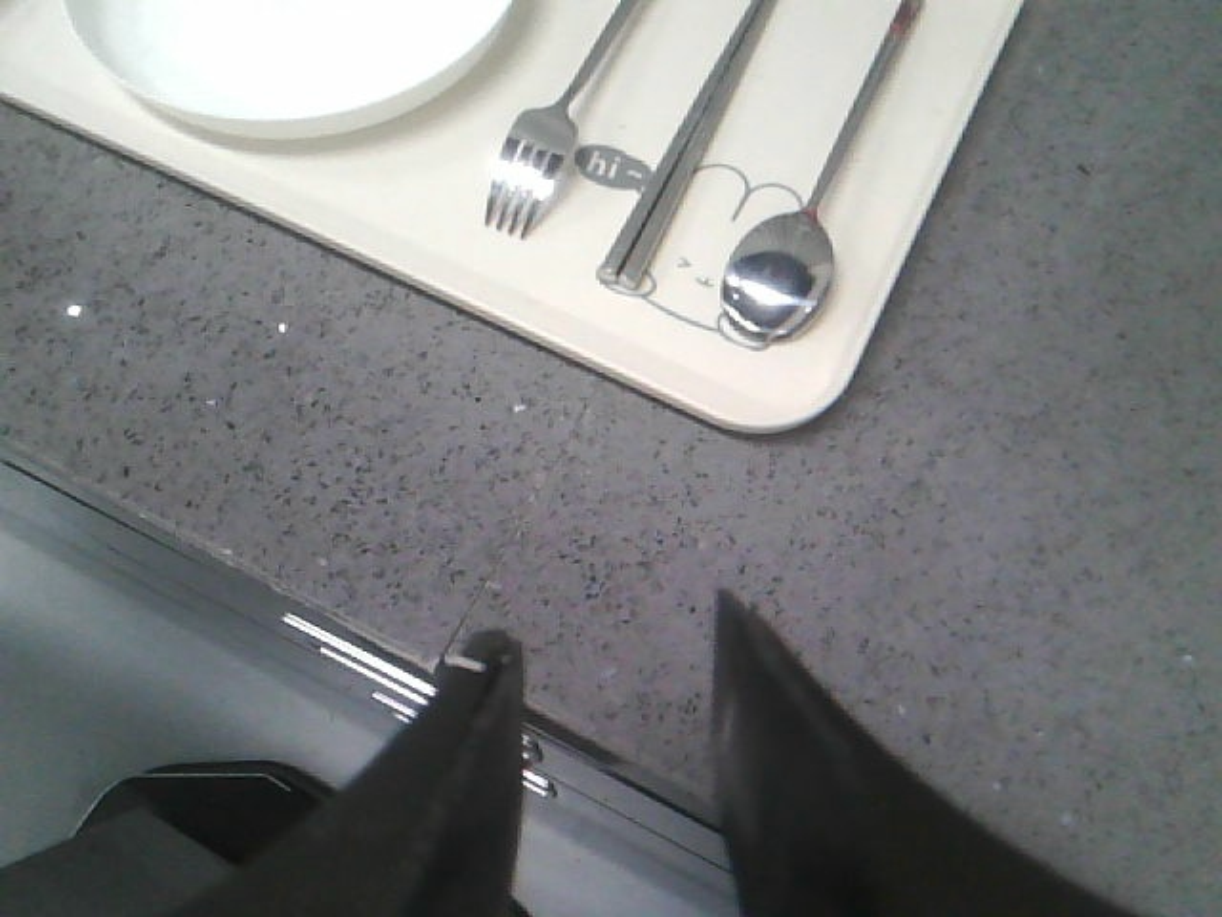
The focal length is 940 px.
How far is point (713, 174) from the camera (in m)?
0.36
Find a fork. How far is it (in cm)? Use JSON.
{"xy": [541, 142], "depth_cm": 34.8}
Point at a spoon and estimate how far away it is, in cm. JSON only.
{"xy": [783, 266], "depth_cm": 32.8}
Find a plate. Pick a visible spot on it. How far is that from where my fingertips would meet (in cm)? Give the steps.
Where the fingertips would meet: pixel (629, 694), depth ≈ 11.7 cm
Plate: pixel (249, 67), depth ≈ 37.2 cm
Ahead = object depth − fingertip depth = 37.2 − 11.7 = 25.5 cm
Right of the fingertips ≈ -14.3 cm
Down from the fingertips ≈ -17.6 cm
Distance = √(ahead² + right² + down²) = √(25.5² + (-14.3)² + (-17.6)²) = 34.1 cm
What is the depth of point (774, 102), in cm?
37.4
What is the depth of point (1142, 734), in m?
0.27
